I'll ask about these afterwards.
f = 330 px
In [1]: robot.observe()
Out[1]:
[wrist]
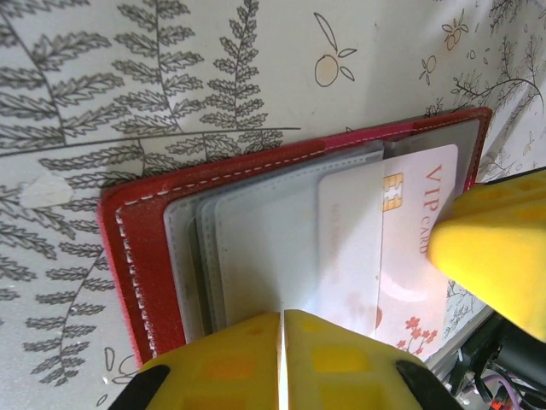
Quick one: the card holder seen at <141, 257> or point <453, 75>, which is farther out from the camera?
Point <453, 75>
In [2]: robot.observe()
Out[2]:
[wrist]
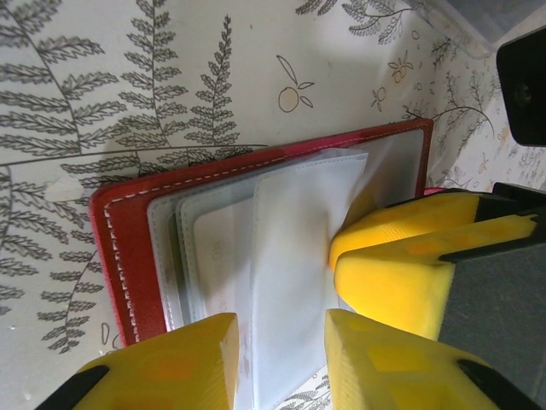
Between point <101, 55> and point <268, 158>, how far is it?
2.1 inches
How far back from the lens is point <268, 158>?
4.2 inches
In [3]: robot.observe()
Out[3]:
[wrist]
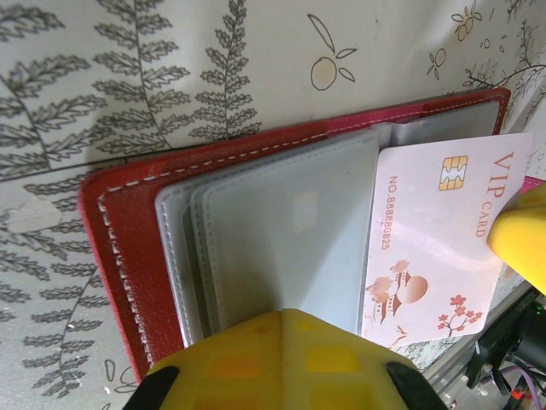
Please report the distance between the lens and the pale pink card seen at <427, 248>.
4.6 inches
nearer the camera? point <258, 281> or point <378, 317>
Point <258, 281>
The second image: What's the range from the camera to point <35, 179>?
2.7 inches
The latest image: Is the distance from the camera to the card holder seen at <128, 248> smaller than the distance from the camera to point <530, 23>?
Yep
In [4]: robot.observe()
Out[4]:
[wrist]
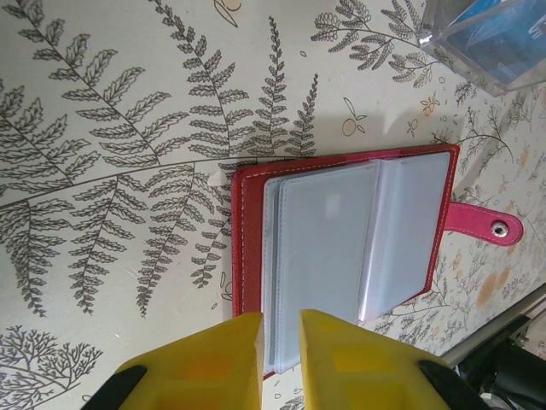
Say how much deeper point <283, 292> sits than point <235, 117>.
1.0 inches
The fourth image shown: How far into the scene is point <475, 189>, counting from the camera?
9.9 inches
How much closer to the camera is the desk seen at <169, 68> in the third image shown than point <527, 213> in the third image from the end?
1.9 inches
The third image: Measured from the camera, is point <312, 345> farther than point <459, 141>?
Nope
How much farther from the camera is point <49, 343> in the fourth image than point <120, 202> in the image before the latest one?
1.6 inches
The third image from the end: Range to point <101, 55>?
2.7 inches
